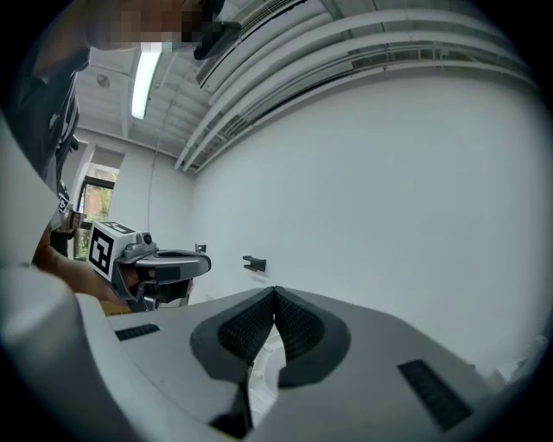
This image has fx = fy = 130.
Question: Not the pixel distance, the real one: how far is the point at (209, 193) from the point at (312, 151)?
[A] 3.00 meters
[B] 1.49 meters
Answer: [B] 1.49 meters

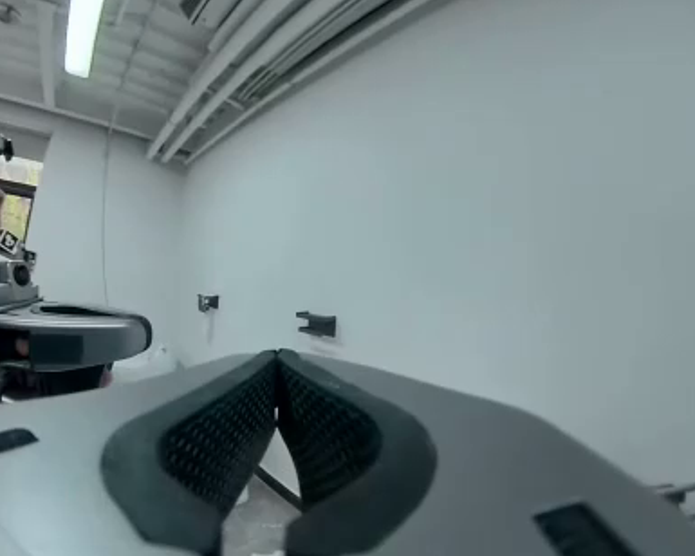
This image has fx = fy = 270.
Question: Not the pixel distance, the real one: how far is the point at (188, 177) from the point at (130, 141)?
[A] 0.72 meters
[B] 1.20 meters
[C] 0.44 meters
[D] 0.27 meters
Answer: [A] 0.72 meters

